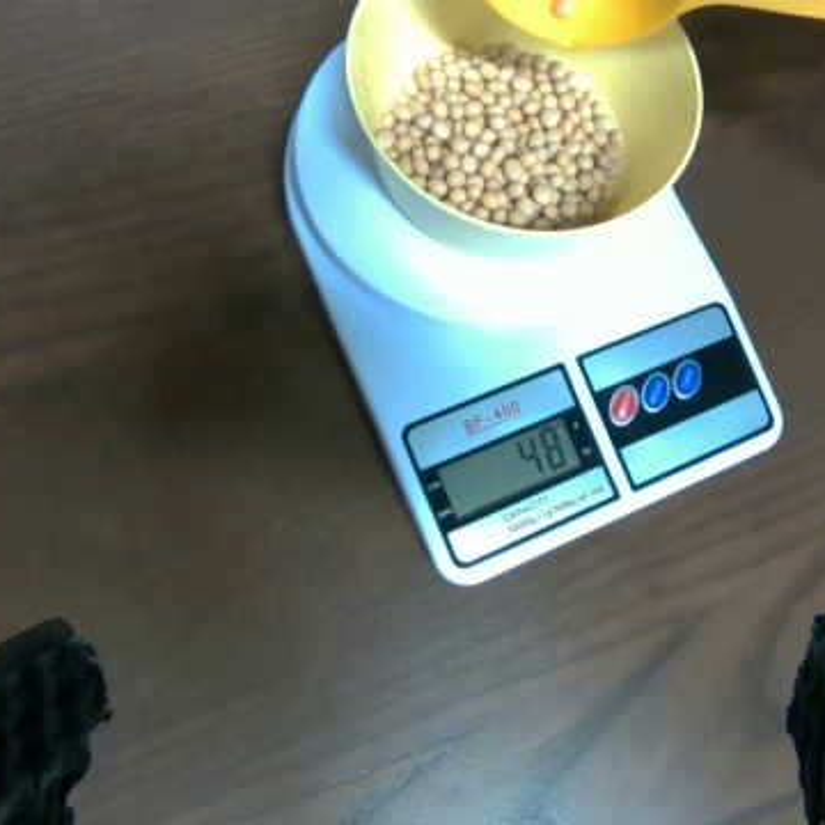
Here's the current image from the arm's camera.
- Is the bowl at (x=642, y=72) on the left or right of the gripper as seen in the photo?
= right
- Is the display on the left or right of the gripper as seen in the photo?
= right
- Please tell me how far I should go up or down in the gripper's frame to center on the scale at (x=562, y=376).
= 4.0 cm down
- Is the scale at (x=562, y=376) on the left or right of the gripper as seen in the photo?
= right
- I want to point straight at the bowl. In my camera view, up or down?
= up
